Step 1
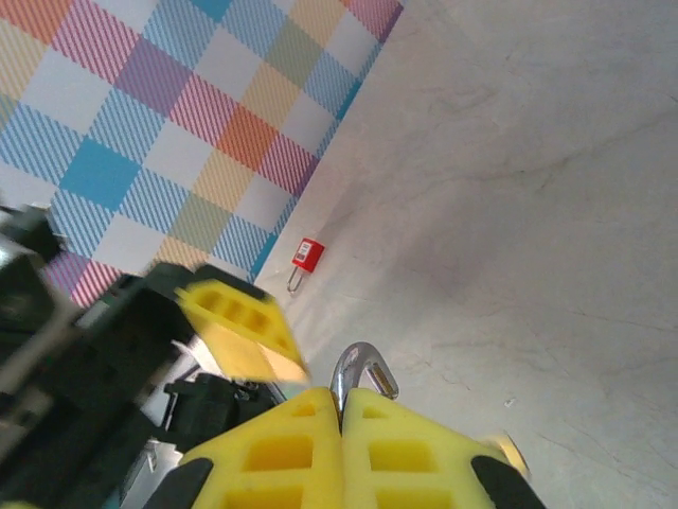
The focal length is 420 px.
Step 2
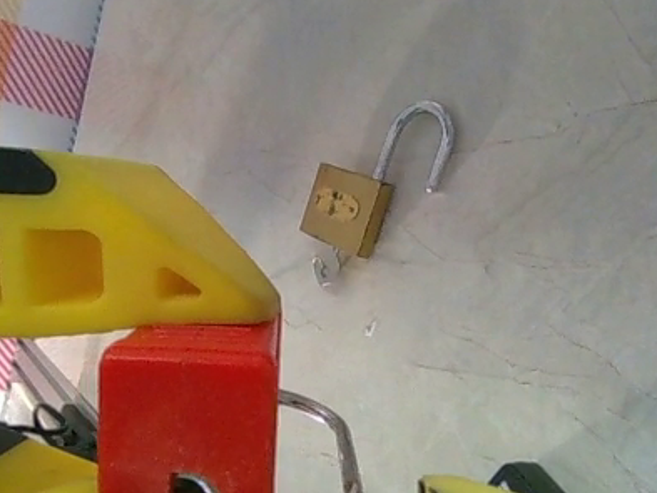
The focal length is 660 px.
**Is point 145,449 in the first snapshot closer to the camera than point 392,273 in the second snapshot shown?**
yep

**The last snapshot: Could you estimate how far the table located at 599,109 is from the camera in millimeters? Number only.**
262

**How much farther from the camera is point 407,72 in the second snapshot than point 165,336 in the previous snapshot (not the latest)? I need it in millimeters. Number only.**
136

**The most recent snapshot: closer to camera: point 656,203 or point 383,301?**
point 656,203

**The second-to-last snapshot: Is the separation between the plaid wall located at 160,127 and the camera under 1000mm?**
yep

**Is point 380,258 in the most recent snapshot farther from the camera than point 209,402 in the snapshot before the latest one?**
nope

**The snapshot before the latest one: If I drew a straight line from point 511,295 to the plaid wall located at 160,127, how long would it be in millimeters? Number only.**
588

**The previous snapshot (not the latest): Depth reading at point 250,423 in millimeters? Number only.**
75

